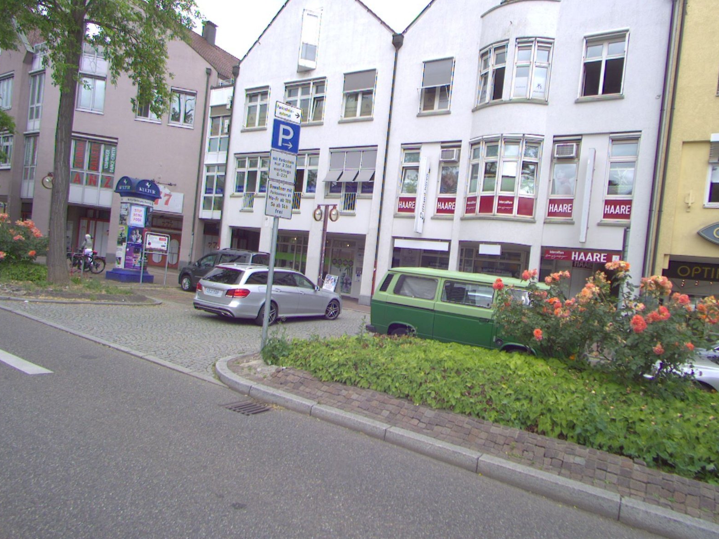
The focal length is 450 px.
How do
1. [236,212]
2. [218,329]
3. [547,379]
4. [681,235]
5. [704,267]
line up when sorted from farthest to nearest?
[236,212]
[704,267]
[681,235]
[218,329]
[547,379]

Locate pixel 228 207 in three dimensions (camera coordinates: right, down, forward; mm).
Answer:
(-7198, -3269, 25262)

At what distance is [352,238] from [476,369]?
1781cm

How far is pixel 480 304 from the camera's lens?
10.5m

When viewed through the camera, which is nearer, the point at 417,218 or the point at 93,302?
the point at 93,302

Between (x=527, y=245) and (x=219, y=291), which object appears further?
(x=527, y=245)

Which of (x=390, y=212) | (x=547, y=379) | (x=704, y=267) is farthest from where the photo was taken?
(x=390, y=212)

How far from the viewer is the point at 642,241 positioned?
14.5 meters

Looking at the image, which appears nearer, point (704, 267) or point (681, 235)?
point (681, 235)

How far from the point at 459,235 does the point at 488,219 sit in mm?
1430

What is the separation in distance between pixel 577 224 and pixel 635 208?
5.93 feet

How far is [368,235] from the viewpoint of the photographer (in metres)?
20.2

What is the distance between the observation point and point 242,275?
11.5m

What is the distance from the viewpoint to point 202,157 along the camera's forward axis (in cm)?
2845

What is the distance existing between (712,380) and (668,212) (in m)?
9.12

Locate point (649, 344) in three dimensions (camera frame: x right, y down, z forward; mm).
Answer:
(3129, 777, 4729)

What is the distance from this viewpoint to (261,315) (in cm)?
1161

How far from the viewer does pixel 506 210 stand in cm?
1668

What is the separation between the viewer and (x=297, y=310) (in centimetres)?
1287

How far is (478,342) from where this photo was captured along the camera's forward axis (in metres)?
8.73

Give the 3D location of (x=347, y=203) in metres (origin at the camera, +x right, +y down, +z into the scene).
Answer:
(-0.56, -3.13, 22.64)

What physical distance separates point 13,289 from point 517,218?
594 inches

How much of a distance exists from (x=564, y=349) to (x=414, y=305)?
3.93 metres
